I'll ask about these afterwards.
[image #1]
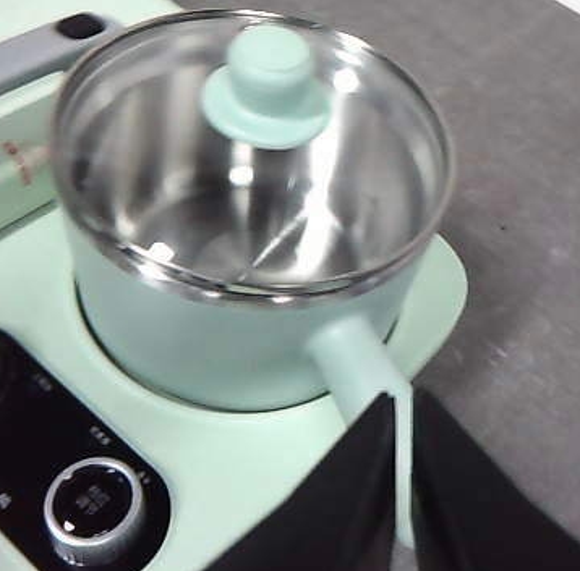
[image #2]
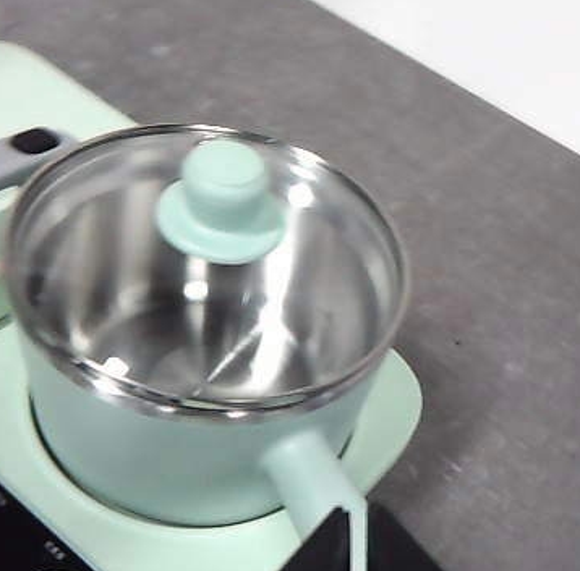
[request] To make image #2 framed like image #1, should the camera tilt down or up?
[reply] down
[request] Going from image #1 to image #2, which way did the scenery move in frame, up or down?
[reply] down
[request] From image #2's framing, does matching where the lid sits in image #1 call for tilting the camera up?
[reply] no
